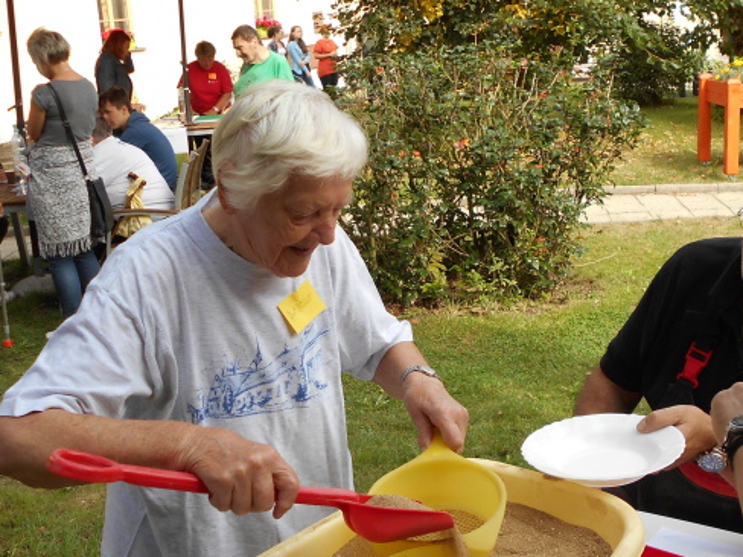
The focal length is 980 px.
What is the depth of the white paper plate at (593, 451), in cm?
179.8
